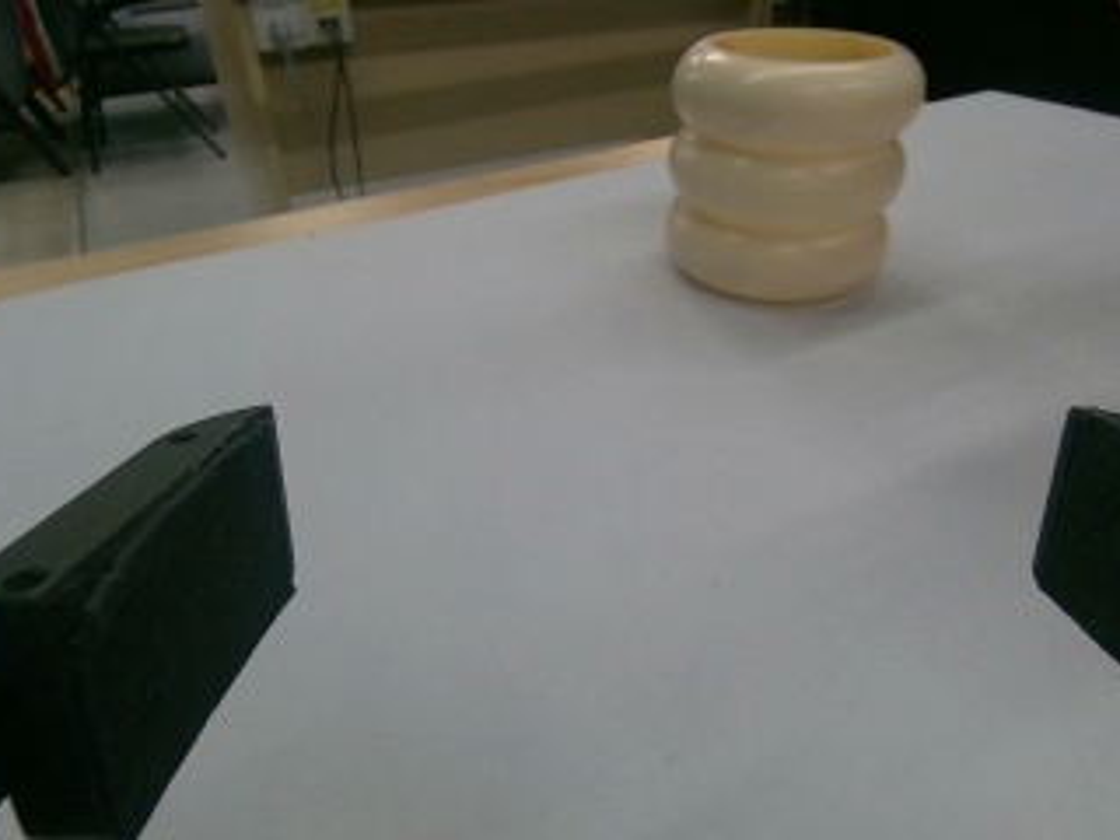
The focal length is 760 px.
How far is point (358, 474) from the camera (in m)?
0.249
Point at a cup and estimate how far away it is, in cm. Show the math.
Location: (792, 162)
Edges: (669, 159), (900, 171)
Apparent span = sqrt((900 - 669)^2 + (171 - 159)^2) = 231 px
True span: about 9.6 cm
Distance from the camera = focal length * true span / apparent span = 760 * 9.6 / 231 = 31.6 cm
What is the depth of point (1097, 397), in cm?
27.9
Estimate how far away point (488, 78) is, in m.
1.582
